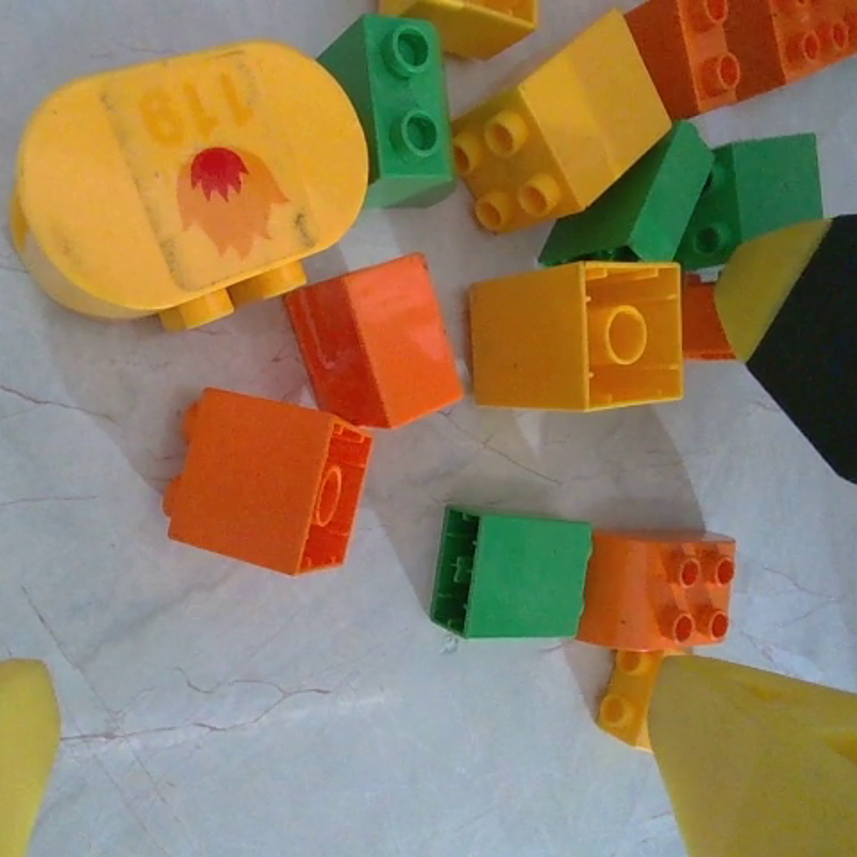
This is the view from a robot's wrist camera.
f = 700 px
Query: If the orange brick at pixel column 656, row 593 were nudged slightly leftward in the image, would it get farther sideways from the yellow plastic brick at pixel column 181, row 179?
Result: no
Query: Is it accurate to tell a viewer of this photo that the orange brick at pixel column 656, row 593 sits on the left side of the yellow plastic brick at pixel column 181, row 179?
Result: no
Query: If the items were listed from top to bottom as they appear in the image, would the orange brick at pixel column 656, row 593 come before the yellow plastic brick at pixel column 181, row 179?
Result: no
Query: Would a camera move just long enough to touch the yellow plastic brick at pixel column 181, row 179 be too short to touch the orange brick at pixel column 656, row 593?
Result: yes
